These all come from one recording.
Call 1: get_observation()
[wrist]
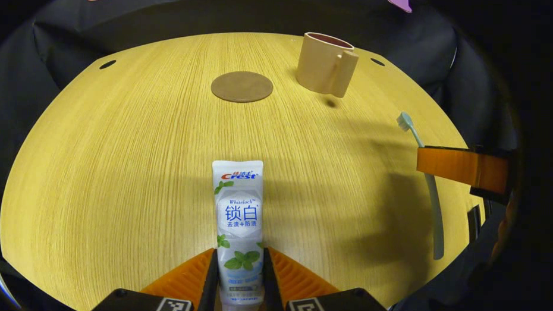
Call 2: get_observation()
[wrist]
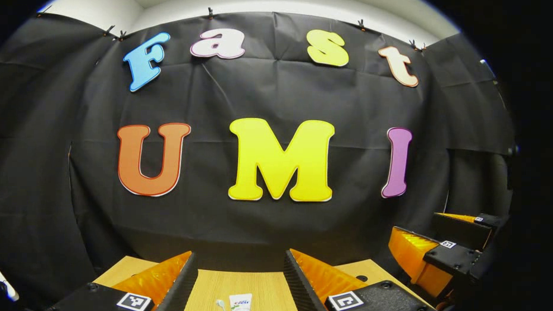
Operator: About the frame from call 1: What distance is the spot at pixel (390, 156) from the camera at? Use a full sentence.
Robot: Seen from the camera, the spot at pixel (390, 156) lies at a depth of 22.1 cm.
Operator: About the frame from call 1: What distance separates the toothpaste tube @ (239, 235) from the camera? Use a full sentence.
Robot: The distance from the camera to the toothpaste tube @ (239, 235) comes out to 10.8 cm.
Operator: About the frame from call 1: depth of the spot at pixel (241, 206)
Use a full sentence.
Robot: From where the picture was taken, the spot at pixel (241, 206) is about 11.7 cm away.
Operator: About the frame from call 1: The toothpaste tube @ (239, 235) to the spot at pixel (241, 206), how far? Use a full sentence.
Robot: The straight-line distance between the toothpaste tube @ (239, 235) and the spot at pixel (241, 206) is 2.1 cm.
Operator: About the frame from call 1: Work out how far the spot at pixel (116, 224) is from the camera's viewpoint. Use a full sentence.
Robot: The camera depth at the spot at pixel (116, 224) is 11.0 cm.
